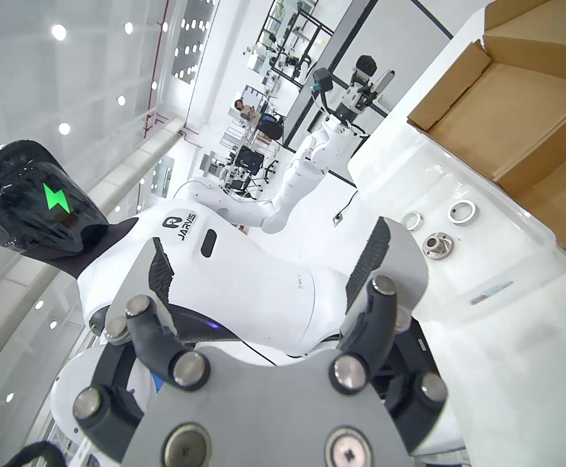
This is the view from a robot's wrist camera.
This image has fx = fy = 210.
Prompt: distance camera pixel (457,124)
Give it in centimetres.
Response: About 46.4 centimetres from the camera.

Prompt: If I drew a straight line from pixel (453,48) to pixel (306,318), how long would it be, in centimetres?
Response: That's roughly 86.8 centimetres.

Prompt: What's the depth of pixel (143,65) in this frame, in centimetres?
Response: Its depth is about 398.5 centimetres.

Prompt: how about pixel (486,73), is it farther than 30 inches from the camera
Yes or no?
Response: no

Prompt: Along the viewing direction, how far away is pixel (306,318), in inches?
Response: Somewhere near 18.0 inches.

